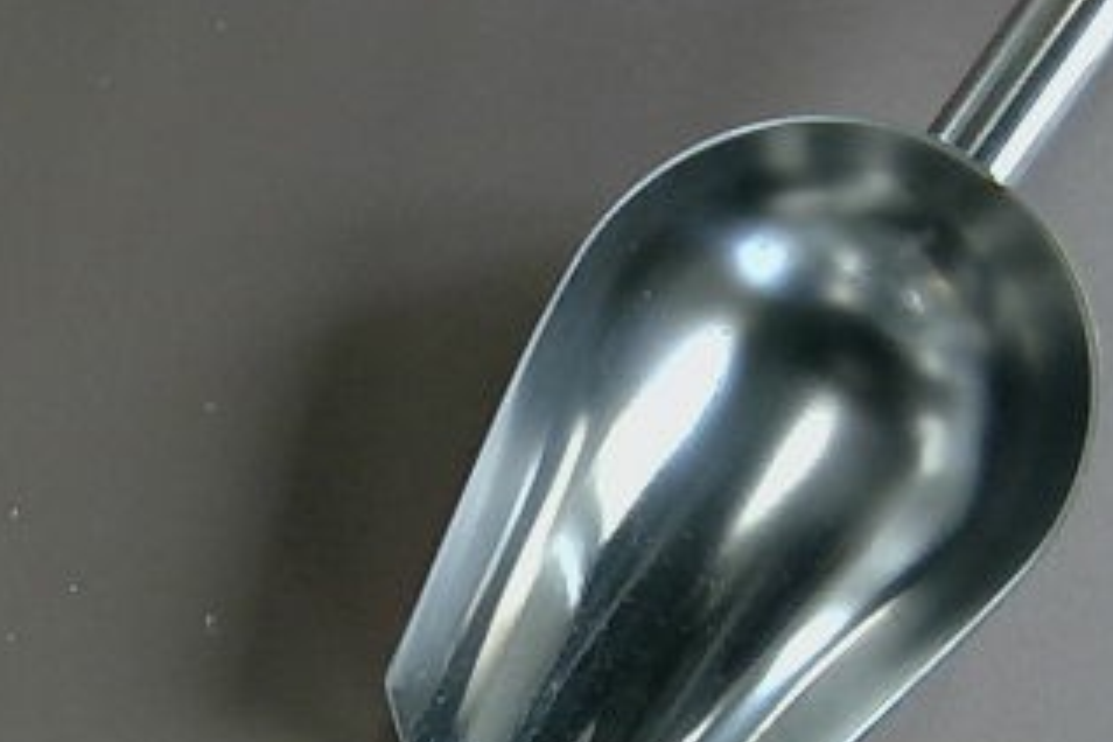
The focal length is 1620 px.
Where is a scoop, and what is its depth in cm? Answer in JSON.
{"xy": [785, 442], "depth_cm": 30.7}
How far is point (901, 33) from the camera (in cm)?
33.6
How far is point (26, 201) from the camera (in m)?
0.324
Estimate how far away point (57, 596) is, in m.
0.317
